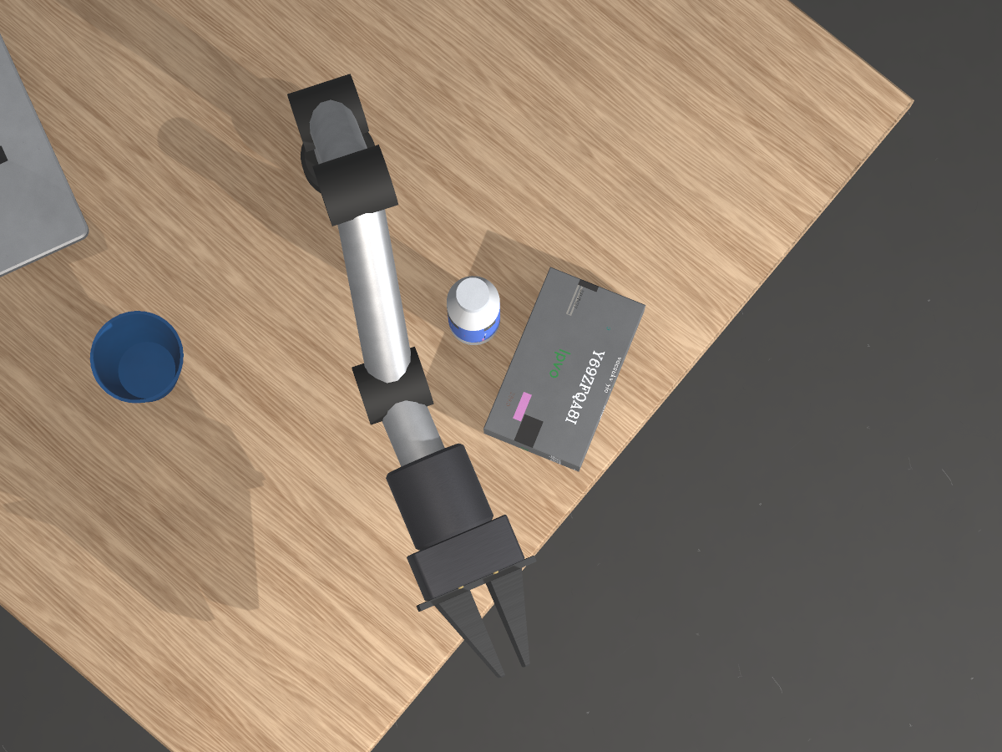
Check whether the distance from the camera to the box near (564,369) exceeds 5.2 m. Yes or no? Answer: No.
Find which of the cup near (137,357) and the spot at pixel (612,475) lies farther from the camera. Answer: The spot at pixel (612,475).
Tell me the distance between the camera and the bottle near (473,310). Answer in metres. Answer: 2.56 m.
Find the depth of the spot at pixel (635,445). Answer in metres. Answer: 3.36 m.
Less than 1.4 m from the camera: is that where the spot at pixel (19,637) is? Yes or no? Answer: No.
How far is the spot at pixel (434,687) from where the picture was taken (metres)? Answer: 3.31 m.
